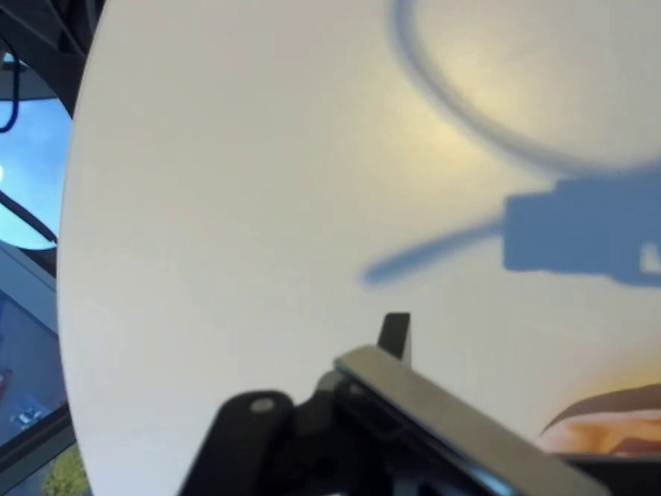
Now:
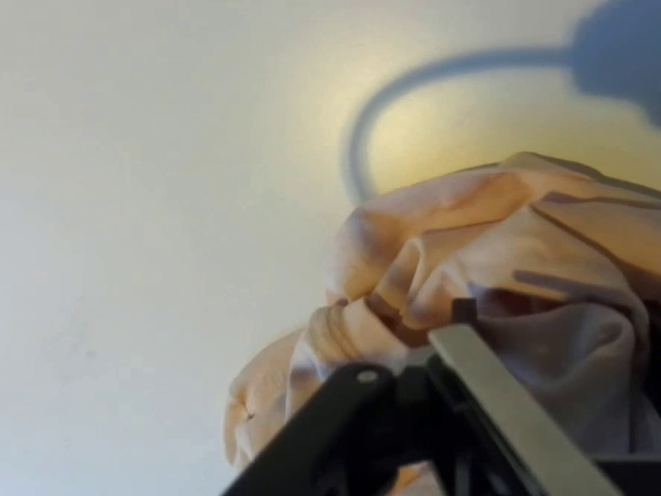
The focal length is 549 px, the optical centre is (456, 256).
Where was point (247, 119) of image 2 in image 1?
[456, 333]
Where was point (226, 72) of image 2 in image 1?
[439, 297]
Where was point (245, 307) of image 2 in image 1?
hidden
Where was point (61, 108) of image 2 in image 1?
[290, 316]
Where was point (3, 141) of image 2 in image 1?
[239, 338]
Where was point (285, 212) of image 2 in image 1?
[488, 405]
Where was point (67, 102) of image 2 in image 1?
[295, 312]
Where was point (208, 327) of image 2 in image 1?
hidden
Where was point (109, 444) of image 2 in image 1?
out of view
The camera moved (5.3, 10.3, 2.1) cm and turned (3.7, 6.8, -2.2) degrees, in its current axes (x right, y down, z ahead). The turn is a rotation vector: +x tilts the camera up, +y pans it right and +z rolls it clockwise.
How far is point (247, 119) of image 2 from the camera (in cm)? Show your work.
In image 1: (456, 333)
Lens distortion: small
Without the rotation = (456, 333) rotated by (-3.7, -6.8, 2.2) degrees = (386, 369)
Disparity in y = 369 - 119 = 250 px
Pixels from centre = 369 - 256 = 113 px
Depth = (focal length × move down - pixels from centre × move ahead) / disparity = (549 × 10.3 - 113 × 2.1) / 250 = (5654.7 - 237.3) / 250 = 5417.4 / 250 = 21.7 cm
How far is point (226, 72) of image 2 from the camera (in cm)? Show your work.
In image 1: (439, 297)
Lens distortion: small
Without the rotation = (439, 297) rotated by (-3.7, -6.8, 2.2) degrees = (371, 332)
Disparity in y = 332 - 72 = 260 px
Pixels from centre = 332 - 256 = 76 px
Depth = (focal length × move down - pixels from centre × move ahead) / disparity = (549 × 10.3 - 76 × 2.1) / 260 = (5654.7 - 159.6) / 260 = 5495.1 / 260 = 21.1 cm
